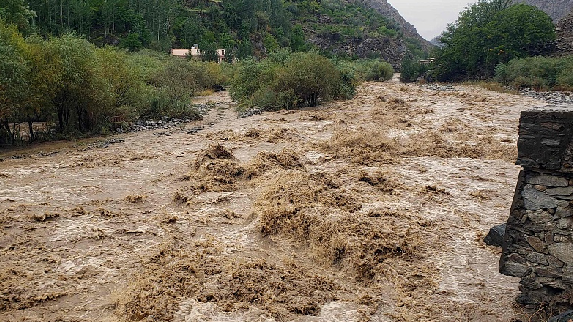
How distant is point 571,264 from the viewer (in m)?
4.81

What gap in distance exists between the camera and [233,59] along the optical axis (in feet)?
164

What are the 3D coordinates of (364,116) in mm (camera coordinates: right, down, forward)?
(3786, -2196, 21623)

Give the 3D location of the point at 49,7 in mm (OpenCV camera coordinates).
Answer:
(-23394, -15146, 40811)

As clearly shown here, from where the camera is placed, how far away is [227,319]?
17.8 ft

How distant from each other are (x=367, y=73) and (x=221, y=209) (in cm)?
4326

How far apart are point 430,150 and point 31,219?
11224 millimetres

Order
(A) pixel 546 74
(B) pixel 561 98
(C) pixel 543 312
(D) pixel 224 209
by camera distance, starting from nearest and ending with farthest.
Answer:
(C) pixel 543 312 < (D) pixel 224 209 < (B) pixel 561 98 < (A) pixel 546 74

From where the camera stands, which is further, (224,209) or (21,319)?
(224,209)

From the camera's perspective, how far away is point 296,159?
509 inches

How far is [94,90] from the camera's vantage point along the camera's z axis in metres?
15.6

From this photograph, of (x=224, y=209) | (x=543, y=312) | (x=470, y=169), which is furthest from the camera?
(x=470, y=169)

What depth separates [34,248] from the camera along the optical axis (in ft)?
23.4

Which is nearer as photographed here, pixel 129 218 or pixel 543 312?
pixel 543 312

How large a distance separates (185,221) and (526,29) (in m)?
40.0

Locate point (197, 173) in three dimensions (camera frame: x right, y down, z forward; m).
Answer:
(-2.40, 0.33, 11.55)

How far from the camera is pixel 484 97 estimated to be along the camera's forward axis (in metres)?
28.4

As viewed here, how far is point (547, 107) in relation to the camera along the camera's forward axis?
204 inches

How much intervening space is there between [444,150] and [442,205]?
5029 mm

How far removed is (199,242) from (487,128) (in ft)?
46.9

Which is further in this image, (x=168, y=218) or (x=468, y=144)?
(x=468, y=144)

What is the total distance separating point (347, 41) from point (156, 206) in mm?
73310

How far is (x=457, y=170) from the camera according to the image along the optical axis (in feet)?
39.1
